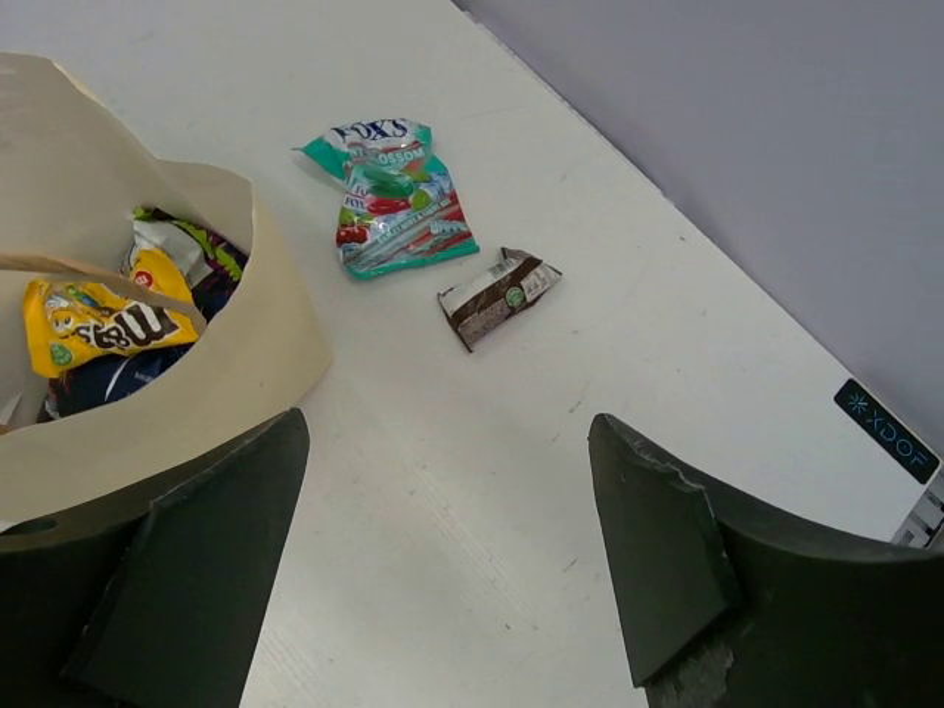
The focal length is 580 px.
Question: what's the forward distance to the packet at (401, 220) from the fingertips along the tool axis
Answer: Around 34cm.

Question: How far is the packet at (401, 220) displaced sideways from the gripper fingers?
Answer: Left by 6cm.

